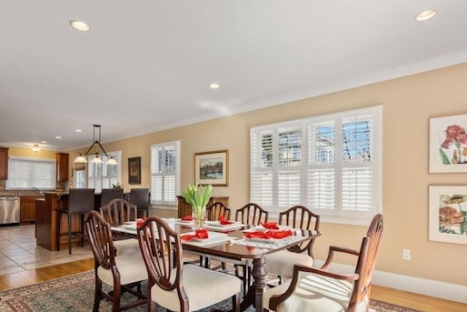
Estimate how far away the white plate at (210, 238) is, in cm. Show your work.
Opposite edges: (181, 237), (227, 236)
Real size ≈ 36.9 cm
Size in pixels = √((227 - 181)² + (237 - 236)²) = 46 px
Focal length ≈ 280 px
Depth = focal length × real size / size in pixels = 280 × 36.9 / 46 = 224.6 cm
